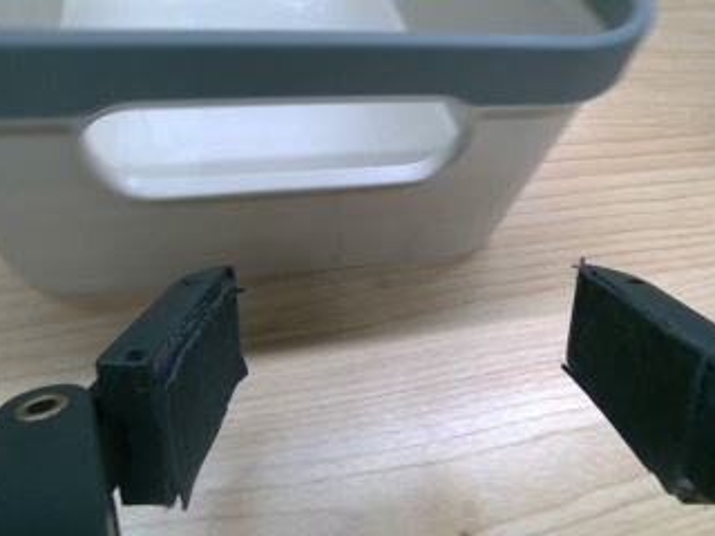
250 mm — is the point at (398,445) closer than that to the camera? Yes
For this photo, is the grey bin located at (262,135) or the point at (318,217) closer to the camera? point at (318,217)
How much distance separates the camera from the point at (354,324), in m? 0.162
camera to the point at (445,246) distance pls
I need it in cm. 17.6
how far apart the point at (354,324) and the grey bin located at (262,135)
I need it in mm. 99
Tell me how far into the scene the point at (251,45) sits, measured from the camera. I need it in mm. 88
